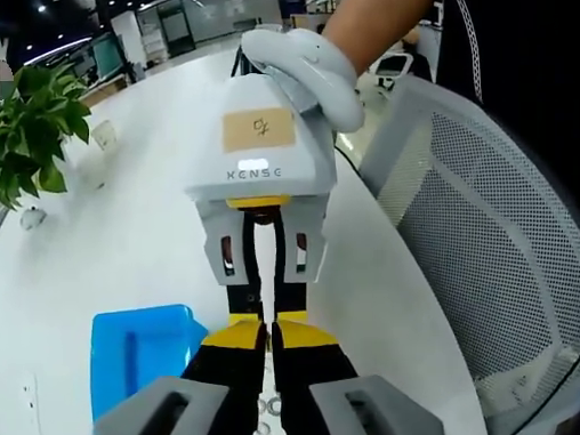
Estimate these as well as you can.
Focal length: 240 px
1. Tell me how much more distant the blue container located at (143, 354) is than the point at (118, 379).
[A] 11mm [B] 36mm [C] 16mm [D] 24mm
B
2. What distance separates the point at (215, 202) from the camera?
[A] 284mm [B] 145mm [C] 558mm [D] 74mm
B
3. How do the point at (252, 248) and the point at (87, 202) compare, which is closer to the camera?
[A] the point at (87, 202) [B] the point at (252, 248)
B
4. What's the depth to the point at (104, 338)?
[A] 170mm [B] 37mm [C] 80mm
A
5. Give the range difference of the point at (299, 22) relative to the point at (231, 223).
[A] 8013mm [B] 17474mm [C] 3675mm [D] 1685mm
C
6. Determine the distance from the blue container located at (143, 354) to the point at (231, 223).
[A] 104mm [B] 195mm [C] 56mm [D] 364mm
B
